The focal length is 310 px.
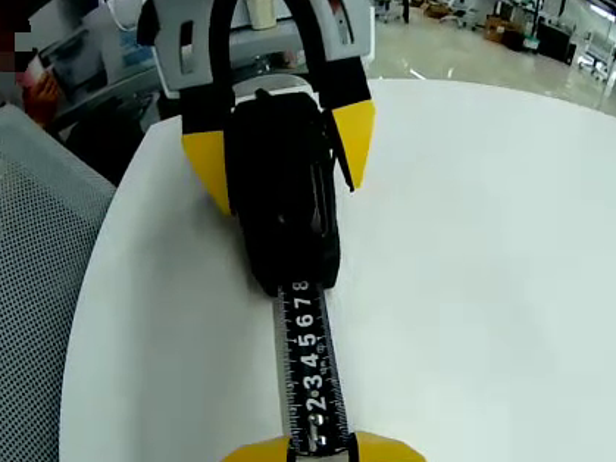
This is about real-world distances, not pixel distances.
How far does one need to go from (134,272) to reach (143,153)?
0.167 m

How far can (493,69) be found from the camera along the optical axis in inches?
94.74

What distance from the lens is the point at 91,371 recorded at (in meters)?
0.148

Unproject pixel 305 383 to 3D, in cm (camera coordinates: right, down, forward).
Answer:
(-0.2, 6.4, 12.0)

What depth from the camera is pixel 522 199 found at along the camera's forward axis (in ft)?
0.653

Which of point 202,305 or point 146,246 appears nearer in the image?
point 202,305

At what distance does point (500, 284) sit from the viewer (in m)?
0.156

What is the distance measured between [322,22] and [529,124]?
0.948 feet

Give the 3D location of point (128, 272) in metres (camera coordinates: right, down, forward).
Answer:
(-0.128, 0.024, 0.194)

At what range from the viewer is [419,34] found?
3102 millimetres

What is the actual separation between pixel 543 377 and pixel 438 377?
0.208ft

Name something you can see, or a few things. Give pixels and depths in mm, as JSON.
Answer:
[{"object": "case", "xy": [285, 208], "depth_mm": 133}]

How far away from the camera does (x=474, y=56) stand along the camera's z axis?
263.3cm

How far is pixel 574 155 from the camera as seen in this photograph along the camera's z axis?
239 mm

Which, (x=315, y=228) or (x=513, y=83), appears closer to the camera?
(x=315, y=228)

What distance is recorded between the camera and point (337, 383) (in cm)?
12.1

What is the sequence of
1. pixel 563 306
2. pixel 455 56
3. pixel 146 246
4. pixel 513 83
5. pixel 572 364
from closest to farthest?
pixel 572 364 → pixel 563 306 → pixel 146 246 → pixel 513 83 → pixel 455 56

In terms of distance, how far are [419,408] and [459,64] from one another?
3.208 m
